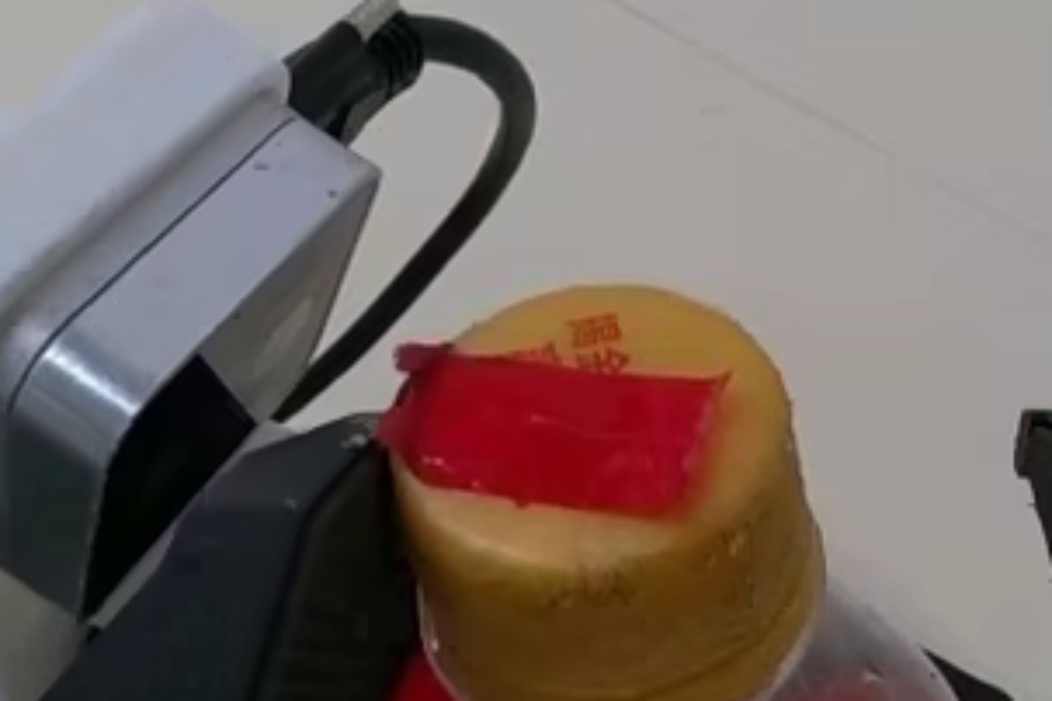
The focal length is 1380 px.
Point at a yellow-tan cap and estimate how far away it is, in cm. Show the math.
Location: (619, 619)
Edge pixels: (413, 558), (801, 477)
Apparent span = √((801 − 413)² + (558 − 477)²) = 396 px
True span ≈ 2.6 cm
Depth = focal length × true span ÷ apparent span = 1380 × 2.6 ÷ 396 = 9.1 cm
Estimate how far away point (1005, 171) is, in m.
0.371
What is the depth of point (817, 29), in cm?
43.2
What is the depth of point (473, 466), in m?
0.092
